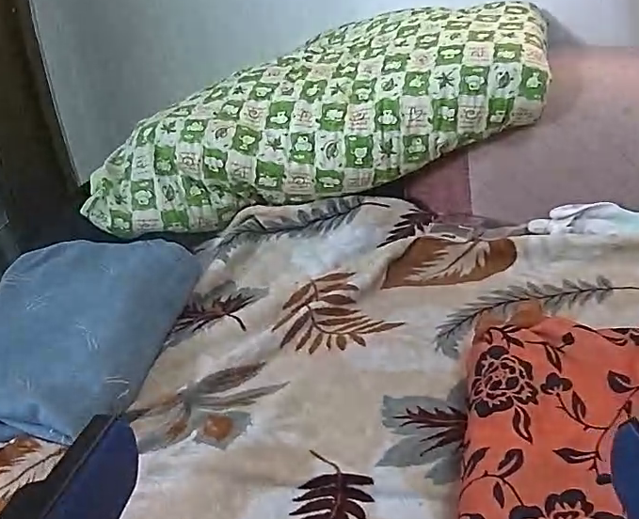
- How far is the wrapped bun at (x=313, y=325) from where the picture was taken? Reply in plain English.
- No wrapped bun in view, so I can't say.
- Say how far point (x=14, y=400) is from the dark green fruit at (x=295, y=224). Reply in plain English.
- I can't tell, because I don't see any dark green fruit.
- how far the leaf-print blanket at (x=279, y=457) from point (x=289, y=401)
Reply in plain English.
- It comes to 7.2 cm.
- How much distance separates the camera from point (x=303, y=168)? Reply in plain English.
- It's about 75.1 cm away.
